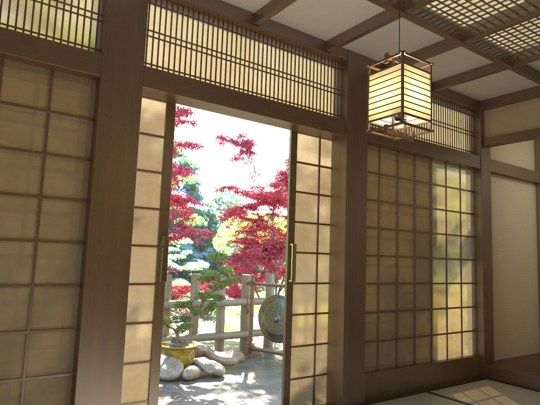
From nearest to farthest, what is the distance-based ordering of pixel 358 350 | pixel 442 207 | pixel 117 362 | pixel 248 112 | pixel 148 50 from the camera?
pixel 117 362 → pixel 148 50 → pixel 248 112 → pixel 358 350 → pixel 442 207

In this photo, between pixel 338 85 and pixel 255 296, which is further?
pixel 255 296

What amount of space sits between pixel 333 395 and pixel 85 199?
8.19 feet

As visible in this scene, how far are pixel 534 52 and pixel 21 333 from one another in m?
4.30

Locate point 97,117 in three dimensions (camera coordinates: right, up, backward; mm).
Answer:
(-1024, 503, -2781)

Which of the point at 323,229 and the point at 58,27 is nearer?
the point at 58,27

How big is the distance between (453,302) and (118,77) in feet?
12.7

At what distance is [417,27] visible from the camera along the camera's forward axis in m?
3.64

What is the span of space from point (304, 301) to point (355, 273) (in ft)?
1.62

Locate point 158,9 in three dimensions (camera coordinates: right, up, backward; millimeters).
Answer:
(-750, 1303, -3161)

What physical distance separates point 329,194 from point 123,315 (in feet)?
6.70

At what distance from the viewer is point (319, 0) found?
130 inches

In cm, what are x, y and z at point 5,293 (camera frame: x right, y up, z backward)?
(-143, -49, -252)

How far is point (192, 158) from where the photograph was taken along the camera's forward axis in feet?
33.1

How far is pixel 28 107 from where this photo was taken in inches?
104

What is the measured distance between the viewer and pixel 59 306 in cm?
267

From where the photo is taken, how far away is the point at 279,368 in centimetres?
542

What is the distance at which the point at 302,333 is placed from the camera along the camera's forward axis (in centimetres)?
381

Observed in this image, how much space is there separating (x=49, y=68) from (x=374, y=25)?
7.40ft

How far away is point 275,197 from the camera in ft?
25.0

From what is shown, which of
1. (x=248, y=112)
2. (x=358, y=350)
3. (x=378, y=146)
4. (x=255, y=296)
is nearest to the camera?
(x=248, y=112)

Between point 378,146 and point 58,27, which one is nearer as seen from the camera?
point 58,27

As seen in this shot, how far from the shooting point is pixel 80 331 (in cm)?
264
